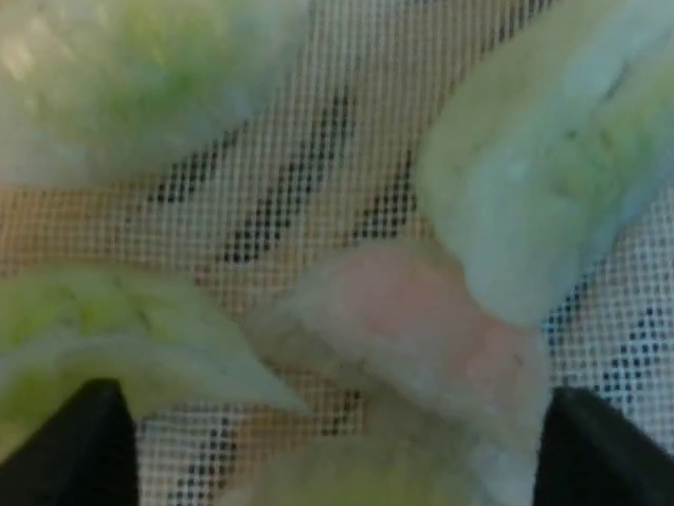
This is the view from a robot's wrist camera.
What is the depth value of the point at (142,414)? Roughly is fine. That's 5in.
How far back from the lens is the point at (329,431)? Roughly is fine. Maybe 5in.
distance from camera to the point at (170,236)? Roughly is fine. 5in from the camera.
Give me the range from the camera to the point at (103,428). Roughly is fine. Close to 4in.
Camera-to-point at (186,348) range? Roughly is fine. I'd estimate 5in.
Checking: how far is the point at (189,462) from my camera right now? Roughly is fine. The point at (189,462) sits about 5in away.
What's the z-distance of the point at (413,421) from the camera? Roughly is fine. Around 5in.
